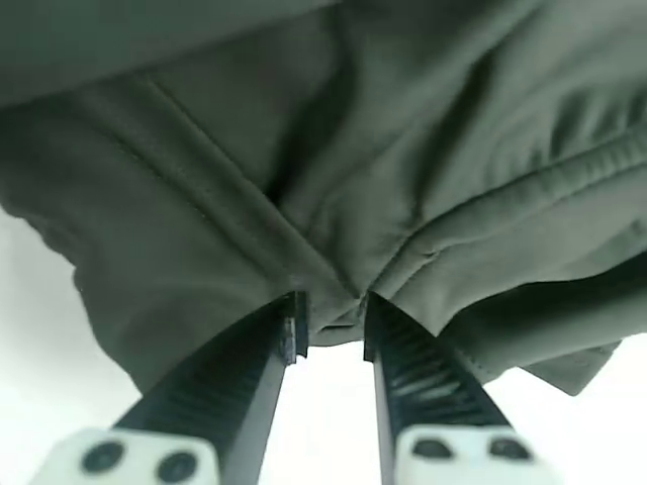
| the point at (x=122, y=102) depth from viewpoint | 4.7 inches |
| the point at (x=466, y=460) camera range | 2.8 inches |
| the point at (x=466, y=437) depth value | 3.0 inches |
